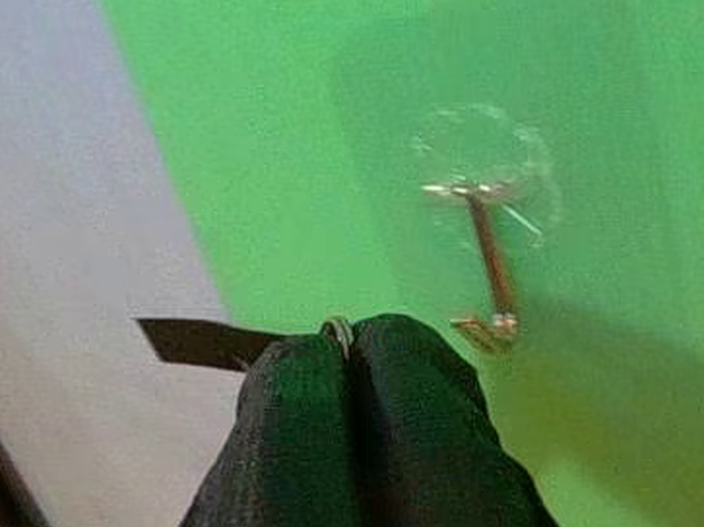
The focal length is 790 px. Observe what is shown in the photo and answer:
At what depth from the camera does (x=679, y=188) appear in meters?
0.092

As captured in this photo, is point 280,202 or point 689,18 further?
point 280,202

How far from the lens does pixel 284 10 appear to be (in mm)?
125

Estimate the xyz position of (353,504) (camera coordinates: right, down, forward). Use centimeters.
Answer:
(0.0, 2.0, 6.6)

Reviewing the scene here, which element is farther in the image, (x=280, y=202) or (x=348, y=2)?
(x=280, y=202)

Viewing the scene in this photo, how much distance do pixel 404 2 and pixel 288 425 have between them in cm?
6.2

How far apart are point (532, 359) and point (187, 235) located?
10.2 centimetres

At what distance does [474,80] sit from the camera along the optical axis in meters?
0.105

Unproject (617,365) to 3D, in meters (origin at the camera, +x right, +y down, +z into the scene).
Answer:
(0.035, 0.014, 0.109)

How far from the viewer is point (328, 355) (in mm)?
91

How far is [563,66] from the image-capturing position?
0.095m

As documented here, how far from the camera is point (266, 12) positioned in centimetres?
12.8

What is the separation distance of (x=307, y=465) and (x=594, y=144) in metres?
0.054

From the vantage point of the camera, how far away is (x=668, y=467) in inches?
4.34

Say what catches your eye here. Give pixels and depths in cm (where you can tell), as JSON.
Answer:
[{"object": "small metal ring", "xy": [336, 332]}, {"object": "hook", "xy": [489, 241], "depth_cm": 11.5}]

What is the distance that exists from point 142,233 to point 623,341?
0.471 feet

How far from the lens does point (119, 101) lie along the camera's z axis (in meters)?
0.187

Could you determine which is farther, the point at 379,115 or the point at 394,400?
the point at 379,115
